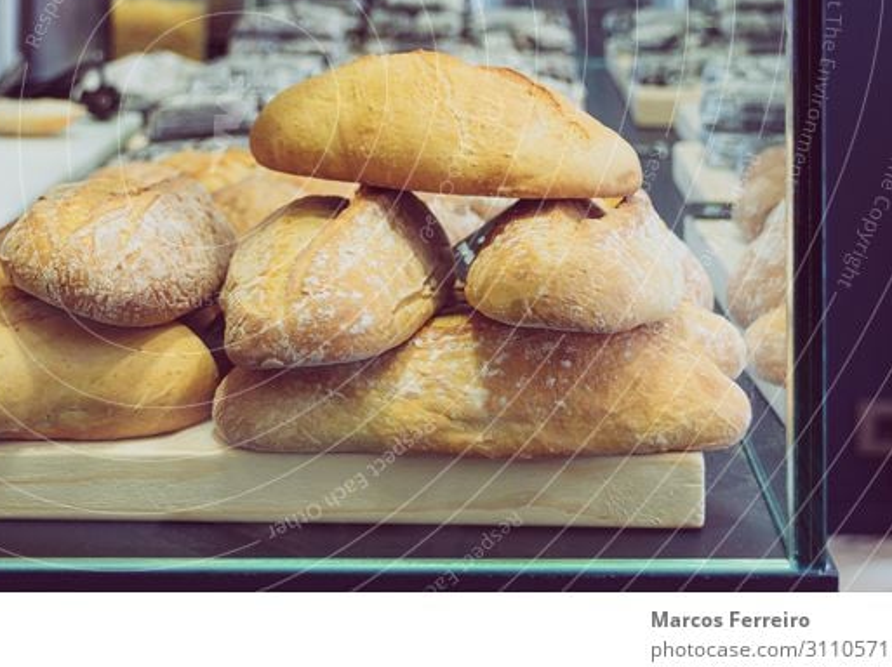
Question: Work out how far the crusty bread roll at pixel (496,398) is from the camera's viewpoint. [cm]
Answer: It's 110.7 cm away.

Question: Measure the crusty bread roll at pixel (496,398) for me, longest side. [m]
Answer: 0.254 m, roughly.

